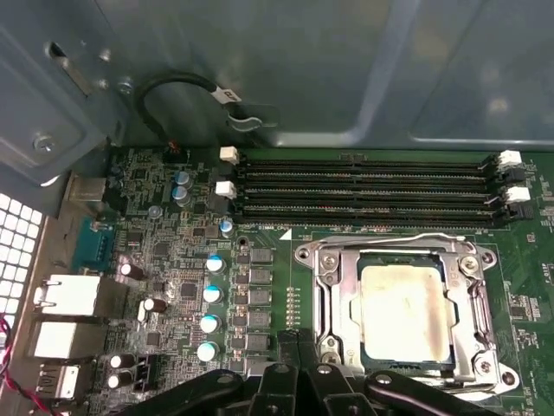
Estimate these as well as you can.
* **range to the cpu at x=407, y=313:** 16 cm
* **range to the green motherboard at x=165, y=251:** 18 cm
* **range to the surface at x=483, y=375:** 15 cm
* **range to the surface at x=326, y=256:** 17 cm
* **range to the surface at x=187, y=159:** 20 cm
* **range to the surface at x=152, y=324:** 17 cm
